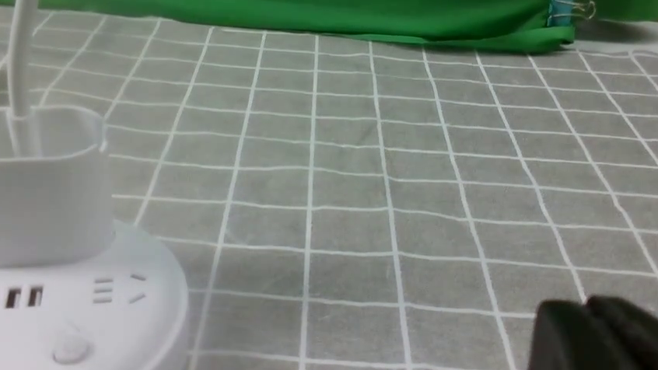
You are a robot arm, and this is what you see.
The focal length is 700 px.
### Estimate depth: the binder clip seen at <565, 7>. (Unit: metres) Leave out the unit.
0.622

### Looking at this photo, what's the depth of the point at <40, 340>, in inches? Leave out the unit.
11.1

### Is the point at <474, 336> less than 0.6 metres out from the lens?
Yes.

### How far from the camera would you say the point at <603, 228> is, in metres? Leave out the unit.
0.419

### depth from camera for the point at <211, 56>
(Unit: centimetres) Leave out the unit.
58.0

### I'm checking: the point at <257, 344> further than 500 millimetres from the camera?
No.

